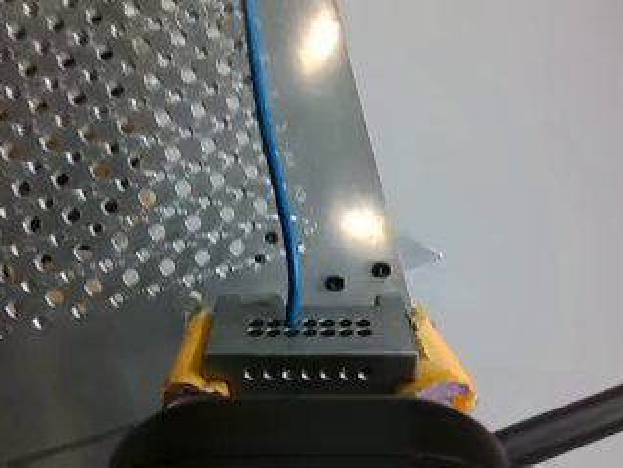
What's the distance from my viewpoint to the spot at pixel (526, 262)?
0.399 m

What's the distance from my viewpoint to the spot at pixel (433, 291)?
0.383 m

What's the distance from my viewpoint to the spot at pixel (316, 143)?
0.339 m

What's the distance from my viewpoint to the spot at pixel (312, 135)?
0.339 m

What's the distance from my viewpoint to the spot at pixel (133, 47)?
0.317 m

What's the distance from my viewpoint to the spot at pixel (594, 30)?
0.405 m

